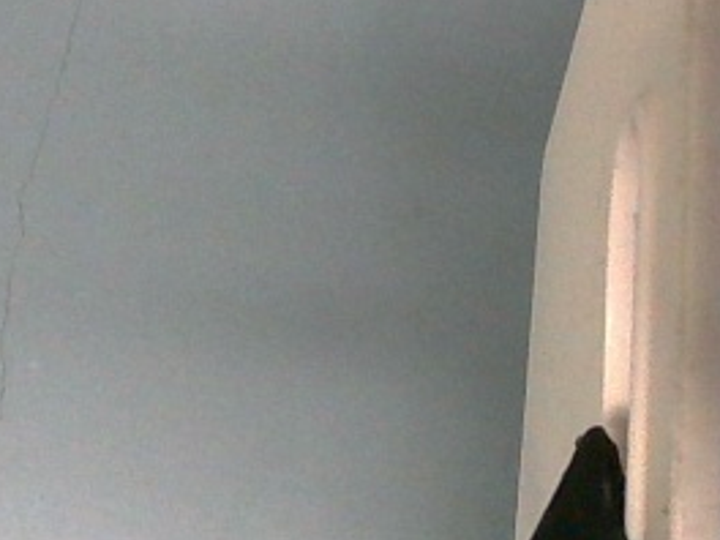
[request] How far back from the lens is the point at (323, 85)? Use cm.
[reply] The camera is 34.7 centimetres from the point at (323, 85).
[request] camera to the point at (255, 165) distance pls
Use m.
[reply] That's 0.345 metres.
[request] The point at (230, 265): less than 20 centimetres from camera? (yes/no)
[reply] No.
